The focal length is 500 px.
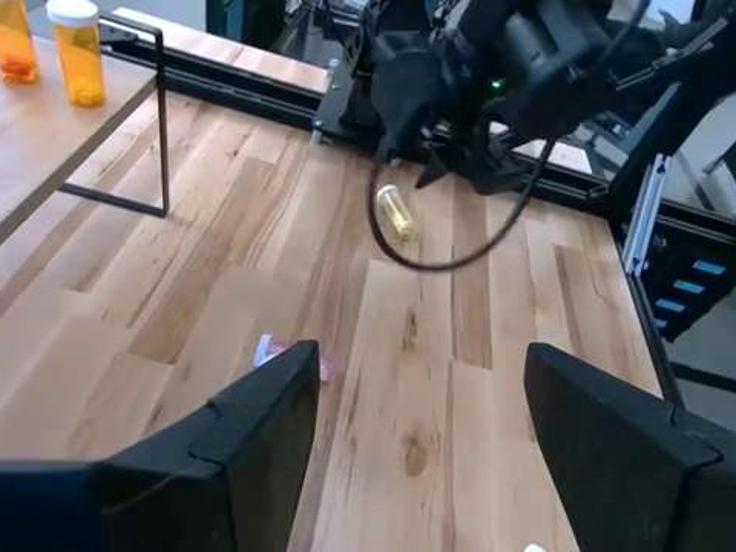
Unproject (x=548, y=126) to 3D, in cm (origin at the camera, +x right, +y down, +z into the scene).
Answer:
(13.3, -11.0, 36.2)

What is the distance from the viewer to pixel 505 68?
1.159 ft

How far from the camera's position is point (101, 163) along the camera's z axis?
1.713 ft

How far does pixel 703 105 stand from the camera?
54.5 cm

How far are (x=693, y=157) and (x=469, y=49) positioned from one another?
322.1cm

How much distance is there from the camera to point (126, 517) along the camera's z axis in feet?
0.13

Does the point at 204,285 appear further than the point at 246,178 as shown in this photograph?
No

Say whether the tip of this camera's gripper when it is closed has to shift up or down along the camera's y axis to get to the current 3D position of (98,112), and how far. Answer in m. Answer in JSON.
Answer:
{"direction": "up", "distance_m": 0.130}

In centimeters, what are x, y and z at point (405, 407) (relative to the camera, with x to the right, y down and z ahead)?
(3.1, 10.8, 40.8)

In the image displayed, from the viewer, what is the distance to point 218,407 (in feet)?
0.24

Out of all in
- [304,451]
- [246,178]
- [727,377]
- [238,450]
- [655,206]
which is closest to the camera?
[238,450]

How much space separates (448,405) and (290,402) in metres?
0.36

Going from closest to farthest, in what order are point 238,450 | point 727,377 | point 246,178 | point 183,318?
point 238,450 → point 183,318 → point 246,178 → point 727,377

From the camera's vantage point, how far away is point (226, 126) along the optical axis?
61.7cm

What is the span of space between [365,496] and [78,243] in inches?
12.91

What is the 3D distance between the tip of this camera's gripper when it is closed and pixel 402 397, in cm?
31.5

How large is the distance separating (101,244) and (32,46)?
168mm

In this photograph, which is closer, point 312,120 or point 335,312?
point 335,312

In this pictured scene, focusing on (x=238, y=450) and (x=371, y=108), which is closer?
(x=238, y=450)

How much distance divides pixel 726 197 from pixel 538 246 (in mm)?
2721

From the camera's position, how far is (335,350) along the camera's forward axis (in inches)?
16.94

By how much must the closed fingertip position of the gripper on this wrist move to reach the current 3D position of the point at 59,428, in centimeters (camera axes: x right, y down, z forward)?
(-22.1, 8.2, 22.8)

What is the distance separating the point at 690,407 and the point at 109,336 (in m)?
1.80

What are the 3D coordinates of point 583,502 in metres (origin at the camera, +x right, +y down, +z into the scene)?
(0.036, 0.038, 0.081)

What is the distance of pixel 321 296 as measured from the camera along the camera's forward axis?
18.39 inches

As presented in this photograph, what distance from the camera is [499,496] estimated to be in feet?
1.23

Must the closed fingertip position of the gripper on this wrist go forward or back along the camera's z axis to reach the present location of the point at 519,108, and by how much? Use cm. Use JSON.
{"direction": "forward", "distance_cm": 24.0}
